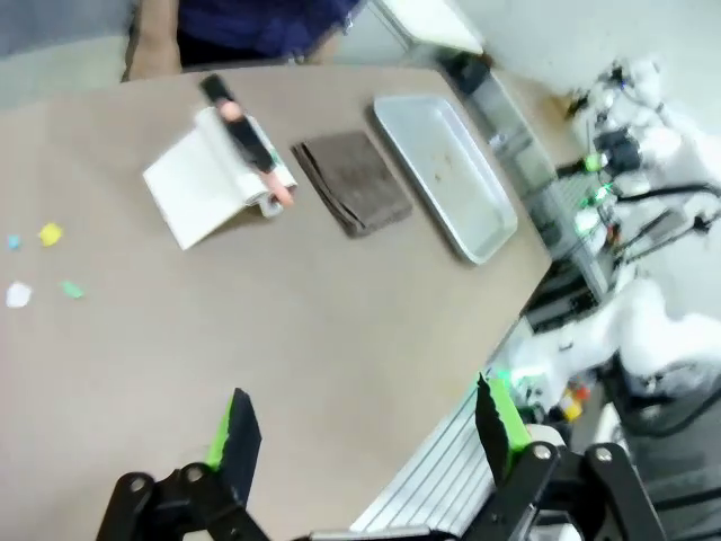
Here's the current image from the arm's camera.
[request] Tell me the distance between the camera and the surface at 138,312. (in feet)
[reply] 1 foot
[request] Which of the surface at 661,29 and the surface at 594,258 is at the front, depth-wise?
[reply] the surface at 594,258
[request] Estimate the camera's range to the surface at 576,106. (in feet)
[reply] 7 feet
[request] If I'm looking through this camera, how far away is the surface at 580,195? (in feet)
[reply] 7 feet
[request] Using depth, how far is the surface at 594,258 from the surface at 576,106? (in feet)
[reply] 3 feet
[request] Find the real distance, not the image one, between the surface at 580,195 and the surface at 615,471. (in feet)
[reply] 8 feet
